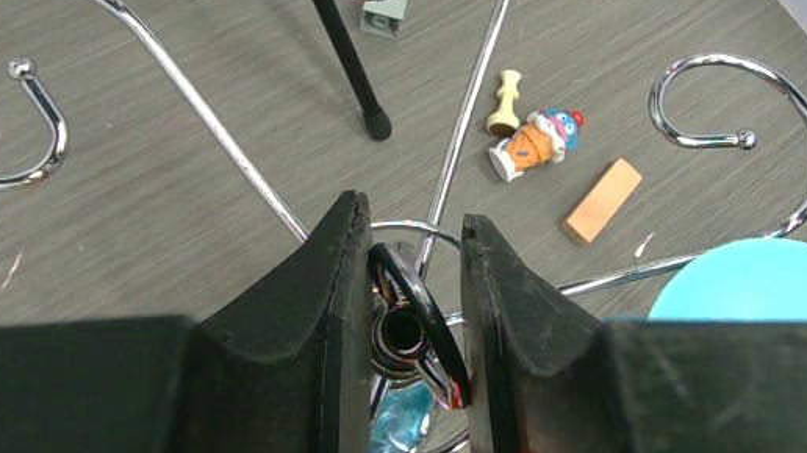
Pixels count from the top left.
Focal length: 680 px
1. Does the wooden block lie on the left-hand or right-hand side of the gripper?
My answer: right.
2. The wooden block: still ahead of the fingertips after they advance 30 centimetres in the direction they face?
No.
